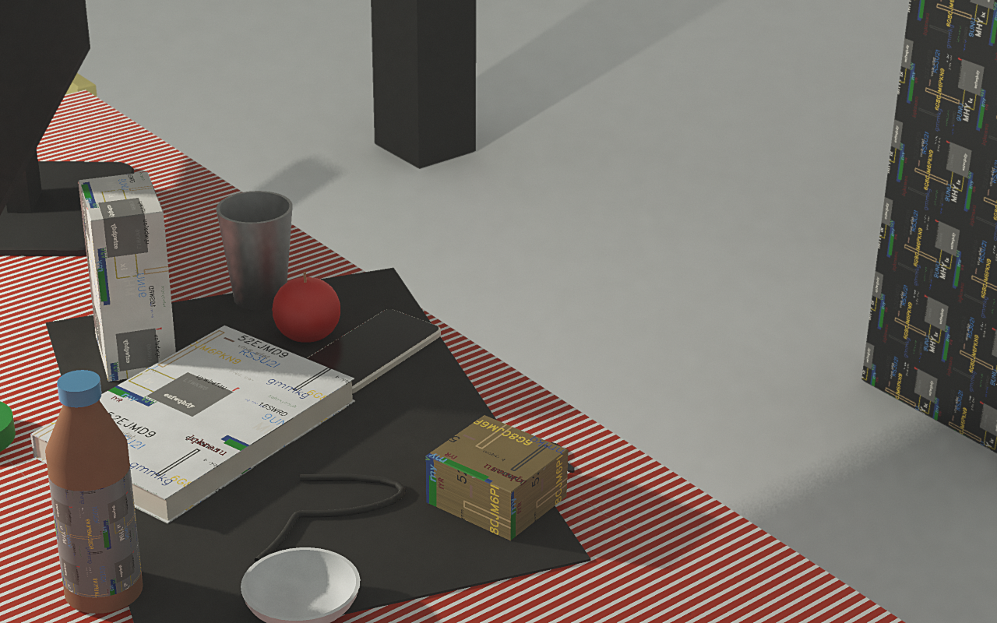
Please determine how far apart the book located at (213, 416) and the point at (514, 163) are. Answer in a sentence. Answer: The segment joining the book located at (213, 416) and the point at (514, 163) has a length of 276 cm.
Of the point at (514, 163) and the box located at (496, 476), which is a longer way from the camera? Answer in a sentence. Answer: In terms of distance to the camera, between the point at (514, 163) and the box located at (496, 476) the larger belongs to the point at (514, 163).
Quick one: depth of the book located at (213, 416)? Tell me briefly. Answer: The book located at (213, 416) sits 153 cm from the camera.
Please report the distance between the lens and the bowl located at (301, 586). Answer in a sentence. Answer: In this image, the depth of the bowl located at (301, 586) is roughly 136 cm.
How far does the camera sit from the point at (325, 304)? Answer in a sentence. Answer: In camera coordinates, the point at (325, 304) has a depth of 167 cm.
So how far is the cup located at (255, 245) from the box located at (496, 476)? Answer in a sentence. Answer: Going straight from the cup located at (255, 245) to the box located at (496, 476) covers 42 cm.
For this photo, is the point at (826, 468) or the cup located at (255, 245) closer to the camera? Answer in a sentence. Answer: Measured from the camera, the closer of the point at (826, 468) and the cup located at (255, 245) is the cup located at (255, 245).
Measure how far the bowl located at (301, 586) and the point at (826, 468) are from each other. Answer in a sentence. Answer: The distance separating the bowl located at (301, 586) and the point at (826, 468) is roughly 191 cm.
